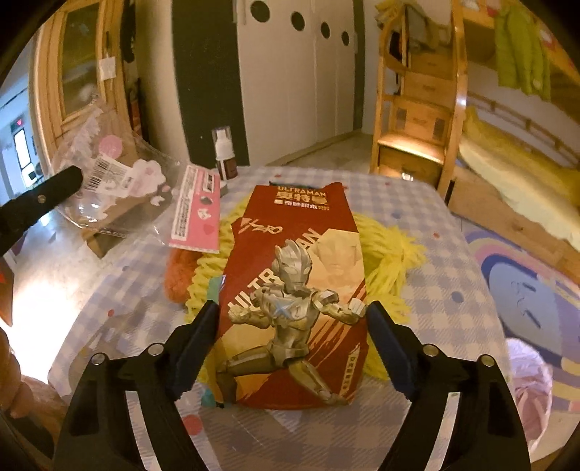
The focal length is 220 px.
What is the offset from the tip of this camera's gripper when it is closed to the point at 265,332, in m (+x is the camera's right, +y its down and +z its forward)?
(-0.014, 0.005, -0.028)

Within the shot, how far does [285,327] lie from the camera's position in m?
0.10

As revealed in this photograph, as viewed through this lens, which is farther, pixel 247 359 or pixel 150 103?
pixel 150 103

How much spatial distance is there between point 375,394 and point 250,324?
9.5cm

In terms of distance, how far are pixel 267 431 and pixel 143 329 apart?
131 millimetres

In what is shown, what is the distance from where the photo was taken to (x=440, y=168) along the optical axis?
1034mm

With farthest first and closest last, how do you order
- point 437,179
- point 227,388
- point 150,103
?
point 437,179
point 150,103
point 227,388

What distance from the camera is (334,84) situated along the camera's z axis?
5.141ft

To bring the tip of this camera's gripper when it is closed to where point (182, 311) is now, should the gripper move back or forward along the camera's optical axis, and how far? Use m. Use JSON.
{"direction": "forward", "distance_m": 0.041}

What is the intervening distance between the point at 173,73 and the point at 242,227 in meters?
1.02

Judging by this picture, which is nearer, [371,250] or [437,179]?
[371,250]

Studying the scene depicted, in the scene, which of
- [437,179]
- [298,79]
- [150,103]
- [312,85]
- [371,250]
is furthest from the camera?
[312,85]

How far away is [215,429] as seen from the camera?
0.325 feet

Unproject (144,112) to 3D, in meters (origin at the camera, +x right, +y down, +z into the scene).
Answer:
(-0.878, -0.792, 0.923)

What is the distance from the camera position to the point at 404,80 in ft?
4.09

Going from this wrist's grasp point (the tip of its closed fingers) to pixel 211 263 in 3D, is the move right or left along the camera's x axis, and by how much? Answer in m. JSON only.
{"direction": "left", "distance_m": 0.055}

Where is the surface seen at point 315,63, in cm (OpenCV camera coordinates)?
(17.3, -139.3, 126.8)

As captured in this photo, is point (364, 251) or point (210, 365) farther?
point (364, 251)

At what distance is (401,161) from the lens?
1193mm

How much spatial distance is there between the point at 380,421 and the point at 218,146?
15.65 inches

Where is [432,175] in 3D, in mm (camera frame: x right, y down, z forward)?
(835, -425, 1101)

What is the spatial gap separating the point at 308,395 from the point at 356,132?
266.6 centimetres

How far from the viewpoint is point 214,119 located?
93.1cm

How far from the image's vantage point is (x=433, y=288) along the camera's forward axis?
0.18 meters

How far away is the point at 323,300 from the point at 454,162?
3.986 ft

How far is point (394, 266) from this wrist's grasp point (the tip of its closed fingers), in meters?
0.08

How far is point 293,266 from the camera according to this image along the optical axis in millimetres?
123
